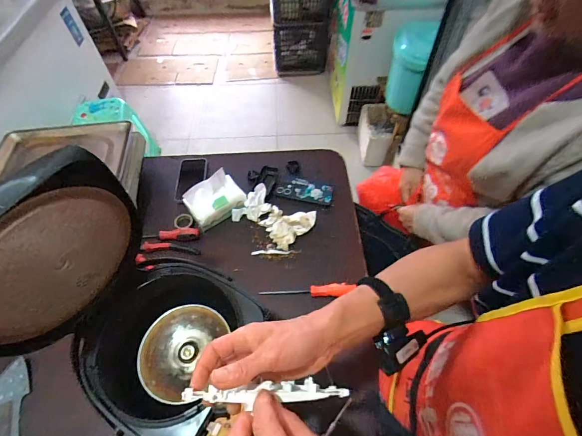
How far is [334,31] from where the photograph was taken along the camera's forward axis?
2242 millimetres

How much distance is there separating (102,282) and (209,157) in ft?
1.762

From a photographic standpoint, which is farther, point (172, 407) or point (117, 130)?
point (117, 130)

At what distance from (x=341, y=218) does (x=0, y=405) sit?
817 mm

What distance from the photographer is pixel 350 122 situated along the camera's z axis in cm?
216.9

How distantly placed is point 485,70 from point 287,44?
2024mm

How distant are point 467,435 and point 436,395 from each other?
68 millimetres

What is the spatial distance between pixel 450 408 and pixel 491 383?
0.072 m

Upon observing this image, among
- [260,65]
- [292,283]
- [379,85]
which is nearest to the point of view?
[292,283]

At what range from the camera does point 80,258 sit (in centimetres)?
46.9

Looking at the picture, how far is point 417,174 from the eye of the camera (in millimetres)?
845

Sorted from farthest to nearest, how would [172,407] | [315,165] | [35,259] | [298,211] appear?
[315,165], [298,211], [172,407], [35,259]

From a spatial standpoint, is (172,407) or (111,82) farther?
(111,82)

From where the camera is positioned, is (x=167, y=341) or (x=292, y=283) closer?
(x=167, y=341)

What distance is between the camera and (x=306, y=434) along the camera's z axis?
281 mm

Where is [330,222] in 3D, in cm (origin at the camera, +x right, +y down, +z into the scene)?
(10.6, 1.1, 83.8)

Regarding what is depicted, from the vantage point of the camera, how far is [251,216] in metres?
0.828

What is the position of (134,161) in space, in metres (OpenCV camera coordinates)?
(-0.471, -0.170, 0.946)

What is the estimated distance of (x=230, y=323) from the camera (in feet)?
2.079

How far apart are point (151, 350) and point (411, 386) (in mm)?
469

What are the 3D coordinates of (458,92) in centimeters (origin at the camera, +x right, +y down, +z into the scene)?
(34.4, -25.9, 64.6)

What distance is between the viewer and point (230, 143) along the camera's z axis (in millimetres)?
2040

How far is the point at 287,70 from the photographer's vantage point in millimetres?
2436
